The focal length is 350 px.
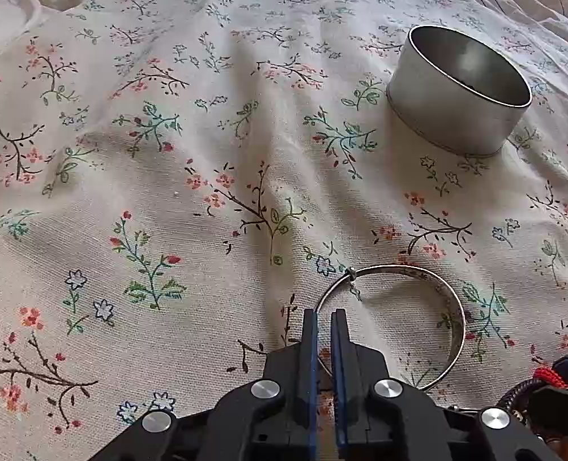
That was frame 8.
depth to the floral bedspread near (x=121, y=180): 17.7 cm
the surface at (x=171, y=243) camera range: 16.7 cm
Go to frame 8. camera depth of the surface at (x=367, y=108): 22.2 cm
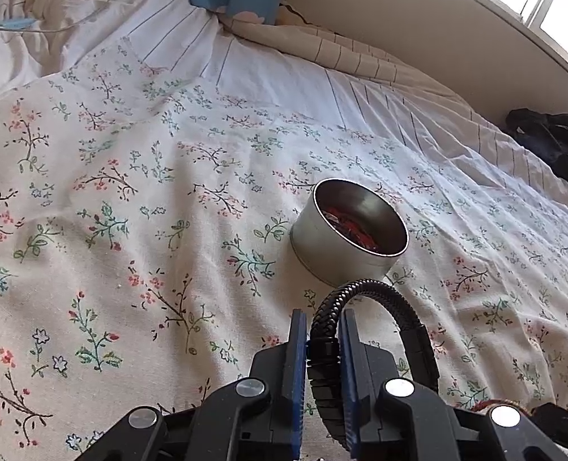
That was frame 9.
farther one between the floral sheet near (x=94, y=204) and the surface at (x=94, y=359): the floral sheet near (x=94, y=204)
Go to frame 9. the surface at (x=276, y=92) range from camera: 61.2 cm
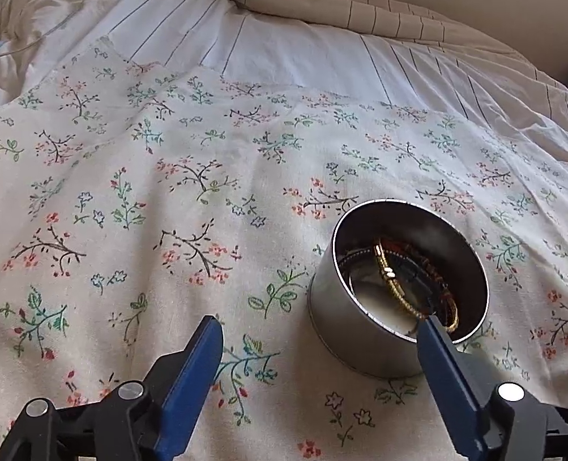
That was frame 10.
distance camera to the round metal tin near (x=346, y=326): 16.7 cm
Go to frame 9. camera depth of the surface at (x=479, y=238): 39.1 cm
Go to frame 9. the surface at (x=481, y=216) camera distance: 47.4 cm
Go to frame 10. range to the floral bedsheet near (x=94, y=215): 21.4 cm
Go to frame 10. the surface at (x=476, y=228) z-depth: 25.2 cm
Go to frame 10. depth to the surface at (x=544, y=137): 45.7 cm
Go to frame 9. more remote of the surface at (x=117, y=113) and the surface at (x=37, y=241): the surface at (x=117, y=113)
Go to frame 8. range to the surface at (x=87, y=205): 15.4 cm
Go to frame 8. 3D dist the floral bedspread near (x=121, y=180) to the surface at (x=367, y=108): 16.2 cm
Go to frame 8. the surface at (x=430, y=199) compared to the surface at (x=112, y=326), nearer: the surface at (x=112, y=326)
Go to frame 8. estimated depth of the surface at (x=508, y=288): 15.1 cm
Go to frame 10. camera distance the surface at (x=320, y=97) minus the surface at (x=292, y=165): 13.9 cm
